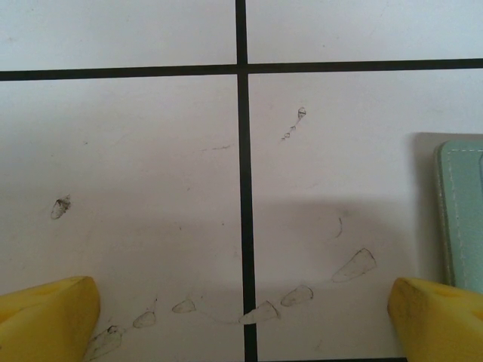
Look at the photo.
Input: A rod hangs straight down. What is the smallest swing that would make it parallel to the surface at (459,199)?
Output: 85°
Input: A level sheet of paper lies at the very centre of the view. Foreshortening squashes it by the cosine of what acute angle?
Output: 10°
